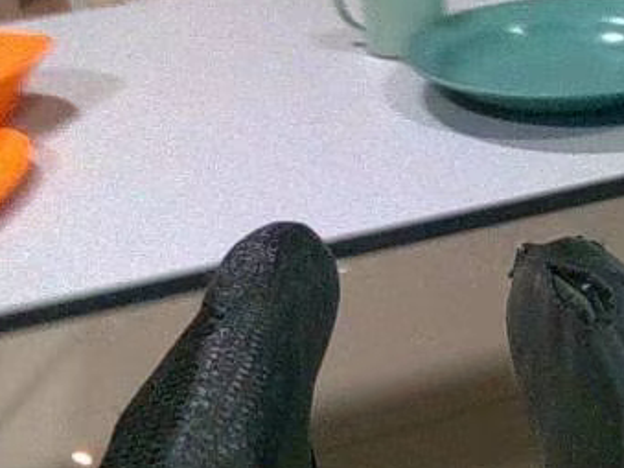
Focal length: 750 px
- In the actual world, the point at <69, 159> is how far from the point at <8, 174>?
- 2 inches
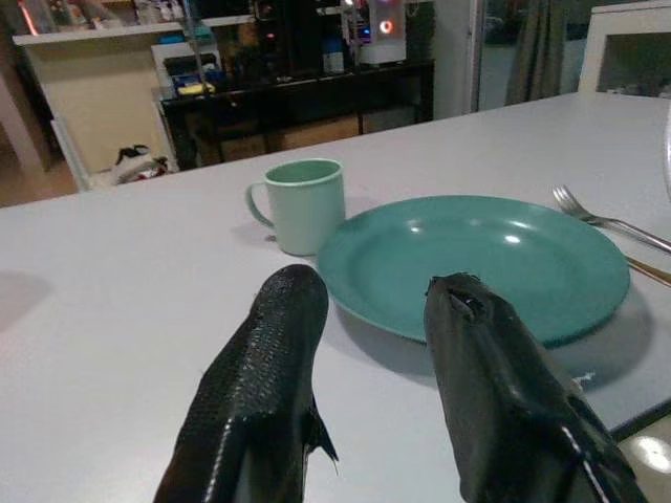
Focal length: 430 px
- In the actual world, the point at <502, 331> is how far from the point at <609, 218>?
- 16 inches
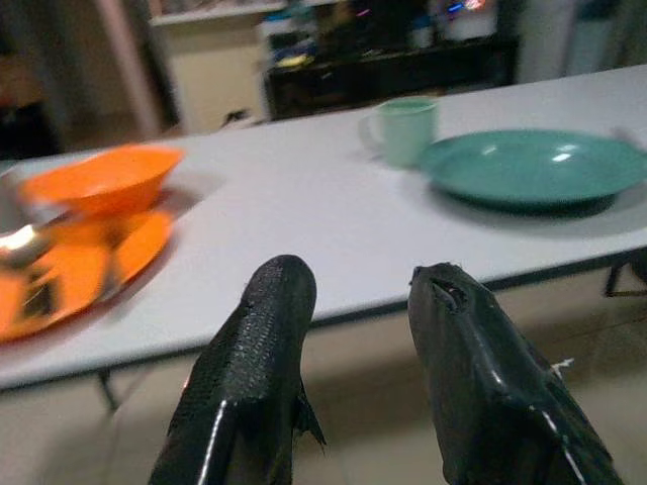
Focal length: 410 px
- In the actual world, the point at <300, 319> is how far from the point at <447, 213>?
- 14 inches
